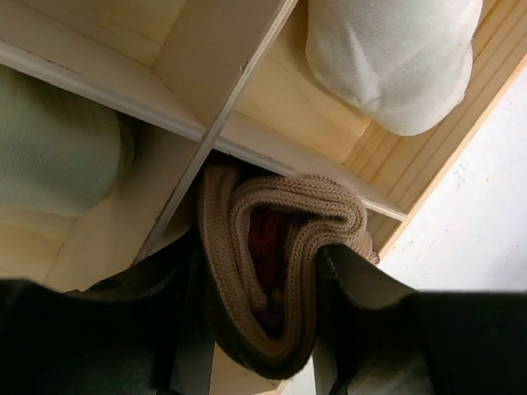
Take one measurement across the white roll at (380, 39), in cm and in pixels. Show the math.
True span ≈ 5.4 cm
Edges: (308, 37), (471, 43)
Apparent span = √((471 - 308)² + (43 - 37)²) = 163 px
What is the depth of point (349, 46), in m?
0.106
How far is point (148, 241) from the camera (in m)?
0.092
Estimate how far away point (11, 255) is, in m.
0.122
